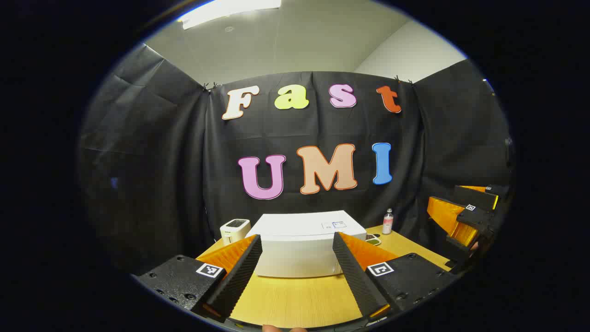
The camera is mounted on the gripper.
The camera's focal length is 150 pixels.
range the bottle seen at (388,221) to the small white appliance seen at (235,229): 32.2 inches
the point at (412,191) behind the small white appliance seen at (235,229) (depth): 6.7 inches
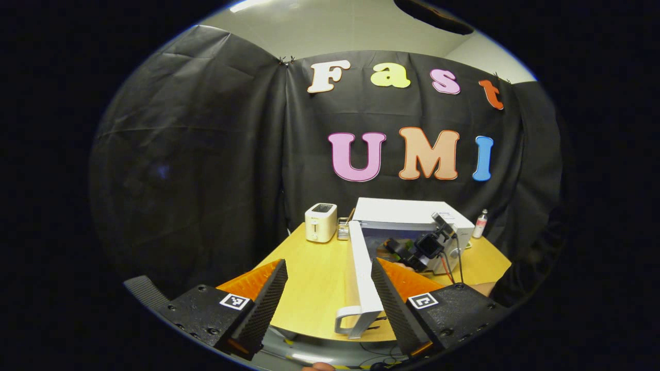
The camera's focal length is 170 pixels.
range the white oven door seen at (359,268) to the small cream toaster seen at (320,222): 17.6 inches
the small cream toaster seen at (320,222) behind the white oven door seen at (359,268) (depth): 17.3 inches
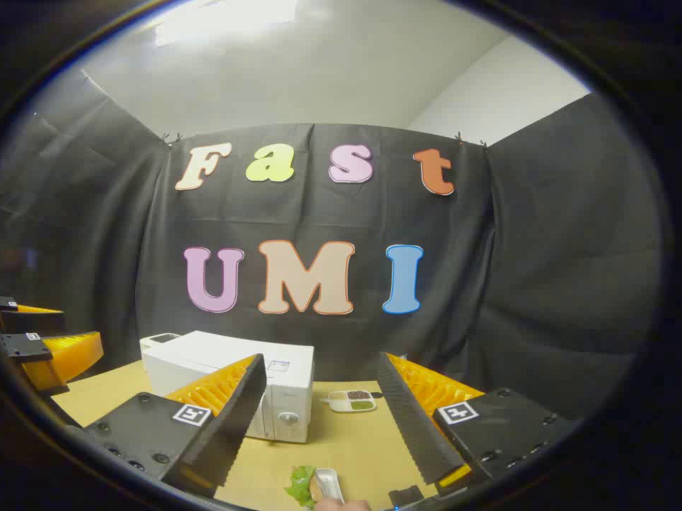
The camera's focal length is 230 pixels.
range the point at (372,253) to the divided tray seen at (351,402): 25.3 inches
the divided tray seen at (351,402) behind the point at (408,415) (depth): 22.4 inches
